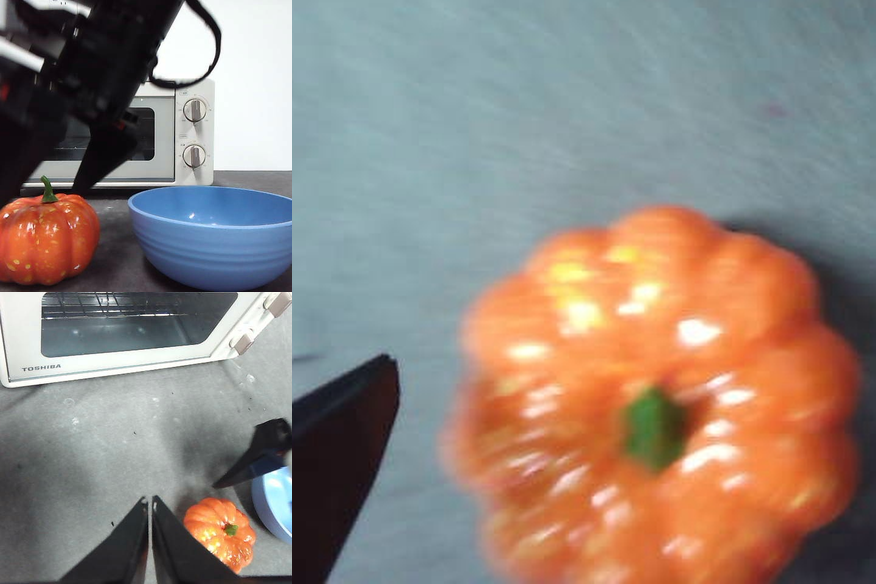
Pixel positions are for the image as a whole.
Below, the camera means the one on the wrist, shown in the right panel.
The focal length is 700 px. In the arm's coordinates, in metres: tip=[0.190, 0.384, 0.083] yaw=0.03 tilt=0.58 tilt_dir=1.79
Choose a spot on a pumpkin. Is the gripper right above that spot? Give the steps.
Pumpkin: at (653, 397)
Going straight down, the gripper lands at: (666, 374)
Offset right in the picture ≈ -0.002 m
Offset up in the picture ≈ -0.004 m
Picture right, in the arm's axes = (cos(yaw), sin(yaw)) = (cos(0.03), sin(0.03)) = (1.000, 0.030)
Picture up, in the arm's axes = (-sin(yaw), cos(yaw)) = (-0.030, 1.000)
Move = offset right * picture right + offset up * picture up = -0.002 * (1.000, 0.030) + (-0.004) * (-0.030, 1.000) = (-0.002, -0.004) m
Target = tip + move = (0.190, 0.384) + (-0.002, -0.004) = (0.188, 0.380) m
Distance to move = sqrt((-0.002)^2 + (-0.004)^2) = 0.004 m
Lined up (within 0.02 m)? 0.004 < 0.02, so yes
